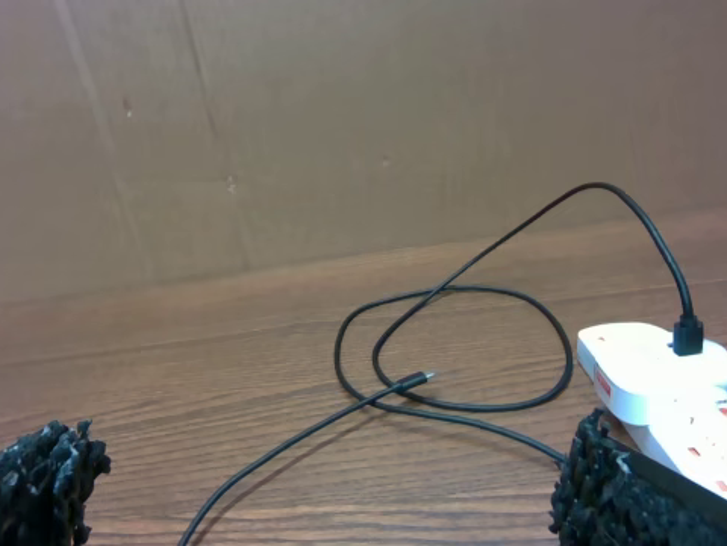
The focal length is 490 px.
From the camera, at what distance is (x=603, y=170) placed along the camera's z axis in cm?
58.7

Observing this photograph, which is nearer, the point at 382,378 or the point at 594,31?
the point at 382,378

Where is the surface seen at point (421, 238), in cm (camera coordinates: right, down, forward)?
(7.3, -4.3, 62.6)

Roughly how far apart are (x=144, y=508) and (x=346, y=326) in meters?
0.232

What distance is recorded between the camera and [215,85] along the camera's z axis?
0.550 m

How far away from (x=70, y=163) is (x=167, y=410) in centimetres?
37.4

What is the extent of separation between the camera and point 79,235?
2.067 feet

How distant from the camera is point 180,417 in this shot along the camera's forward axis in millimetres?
393

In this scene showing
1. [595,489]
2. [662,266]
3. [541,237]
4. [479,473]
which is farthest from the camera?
[541,237]

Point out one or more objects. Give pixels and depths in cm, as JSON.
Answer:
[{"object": "white socket strip", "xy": [676, 398], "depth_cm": 27.8}, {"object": "brown cardboard wall", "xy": [306, 122], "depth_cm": 56.6}]

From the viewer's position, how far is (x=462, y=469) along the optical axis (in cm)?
31.0

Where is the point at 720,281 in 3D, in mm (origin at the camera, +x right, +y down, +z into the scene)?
(316, 7, 455)

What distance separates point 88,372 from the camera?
0.477 m

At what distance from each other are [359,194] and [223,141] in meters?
0.176

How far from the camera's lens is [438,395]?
0.374 m

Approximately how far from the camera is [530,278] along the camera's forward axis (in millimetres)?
509

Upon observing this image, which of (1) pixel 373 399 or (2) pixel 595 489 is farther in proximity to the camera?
(1) pixel 373 399

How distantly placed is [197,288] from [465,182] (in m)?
0.357
